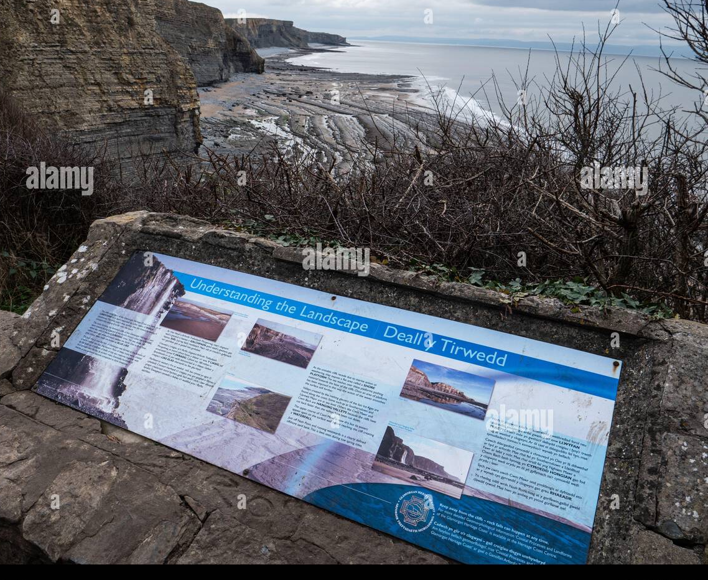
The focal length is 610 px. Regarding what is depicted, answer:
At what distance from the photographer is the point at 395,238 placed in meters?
4.28

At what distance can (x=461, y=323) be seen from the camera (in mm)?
2815

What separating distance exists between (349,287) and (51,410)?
1.65 m

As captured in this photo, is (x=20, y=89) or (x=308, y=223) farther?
(x=20, y=89)

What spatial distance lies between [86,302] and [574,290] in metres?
2.69

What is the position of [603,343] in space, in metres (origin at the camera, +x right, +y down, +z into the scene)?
(1.06, 0.23, 2.61)

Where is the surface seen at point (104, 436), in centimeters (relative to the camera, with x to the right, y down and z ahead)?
(-121, 71, 289)

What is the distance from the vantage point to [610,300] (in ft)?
9.40

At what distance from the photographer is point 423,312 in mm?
2902

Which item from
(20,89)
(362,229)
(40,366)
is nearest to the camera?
(40,366)

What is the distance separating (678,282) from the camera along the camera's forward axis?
395 cm

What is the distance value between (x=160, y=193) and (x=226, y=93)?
35.8m

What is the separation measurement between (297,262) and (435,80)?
1725 inches

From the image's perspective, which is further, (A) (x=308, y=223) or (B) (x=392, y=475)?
(A) (x=308, y=223)

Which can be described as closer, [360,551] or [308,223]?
[360,551]

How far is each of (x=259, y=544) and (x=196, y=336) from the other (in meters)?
1.14

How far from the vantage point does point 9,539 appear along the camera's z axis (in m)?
2.62

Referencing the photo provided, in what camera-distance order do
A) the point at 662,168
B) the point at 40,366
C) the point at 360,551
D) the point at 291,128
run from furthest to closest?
1. the point at 291,128
2. the point at 662,168
3. the point at 40,366
4. the point at 360,551

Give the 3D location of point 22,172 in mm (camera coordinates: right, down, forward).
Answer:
(-3428, -1212, 6152)

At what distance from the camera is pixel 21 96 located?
13.3m

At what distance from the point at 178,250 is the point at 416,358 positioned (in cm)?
169

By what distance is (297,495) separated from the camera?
8.21 ft

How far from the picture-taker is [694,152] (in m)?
5.68
